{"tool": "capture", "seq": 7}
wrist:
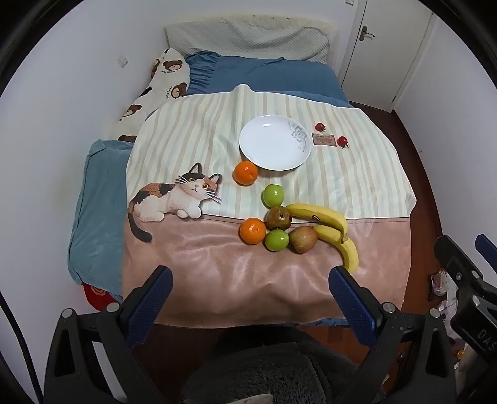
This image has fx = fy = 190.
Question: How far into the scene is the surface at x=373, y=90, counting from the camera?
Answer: Its depth is about 1492 millimeters.

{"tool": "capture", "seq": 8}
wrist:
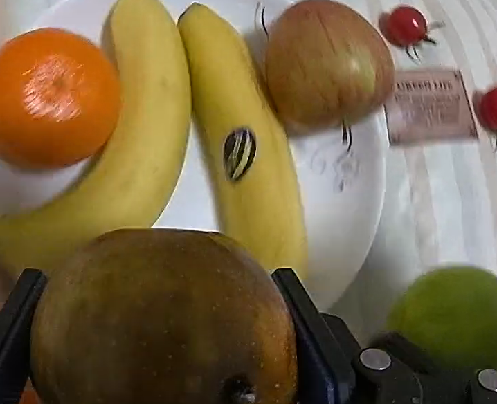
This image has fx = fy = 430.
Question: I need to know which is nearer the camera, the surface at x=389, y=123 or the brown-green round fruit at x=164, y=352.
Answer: Should be the brown-green round fruit at x=164, y=352.

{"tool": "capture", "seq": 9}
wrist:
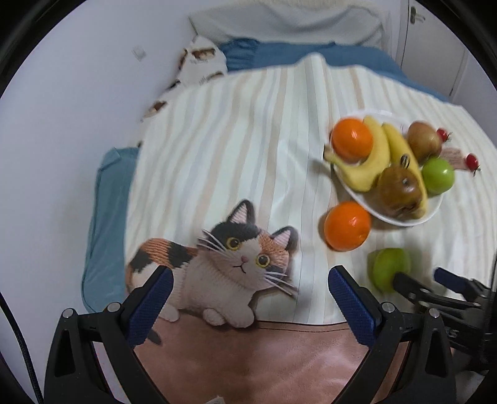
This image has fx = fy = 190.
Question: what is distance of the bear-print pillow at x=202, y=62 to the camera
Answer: I'd say 874 millimeters.

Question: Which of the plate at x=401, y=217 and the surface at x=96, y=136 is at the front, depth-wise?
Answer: Going with the plate at x=401, y=217.

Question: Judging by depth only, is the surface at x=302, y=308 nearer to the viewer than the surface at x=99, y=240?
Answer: yes

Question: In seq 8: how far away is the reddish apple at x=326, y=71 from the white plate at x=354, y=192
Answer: They're about 76 millimeters apart.

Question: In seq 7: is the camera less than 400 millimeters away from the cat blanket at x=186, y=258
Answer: yes

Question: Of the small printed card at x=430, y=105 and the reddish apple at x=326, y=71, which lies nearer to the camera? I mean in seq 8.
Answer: The reddish apple sits closer.

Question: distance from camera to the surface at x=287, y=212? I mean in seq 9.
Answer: Depth: 235 millimeters.

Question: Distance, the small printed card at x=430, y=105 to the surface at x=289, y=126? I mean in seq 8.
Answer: Best guess: 107 millimeters.

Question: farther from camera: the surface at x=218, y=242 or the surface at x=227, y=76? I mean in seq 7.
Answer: the surface at x=227, y=76

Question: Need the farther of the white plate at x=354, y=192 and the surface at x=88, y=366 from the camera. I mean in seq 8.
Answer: My answer is the white plate at x=354, y=192.

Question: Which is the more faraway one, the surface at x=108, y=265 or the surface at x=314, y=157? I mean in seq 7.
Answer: The surface at x=108, y=265, it's more distant.

